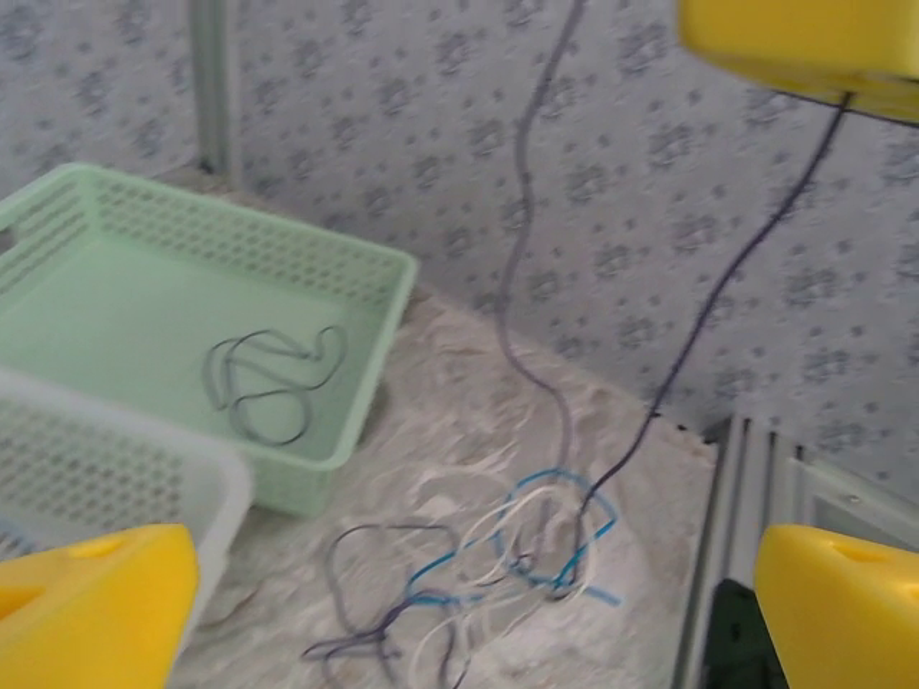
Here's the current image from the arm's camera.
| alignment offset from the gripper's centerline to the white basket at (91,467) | left 0.22 metres, down 0.13 metres |
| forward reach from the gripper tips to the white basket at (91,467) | 0.19 metres |
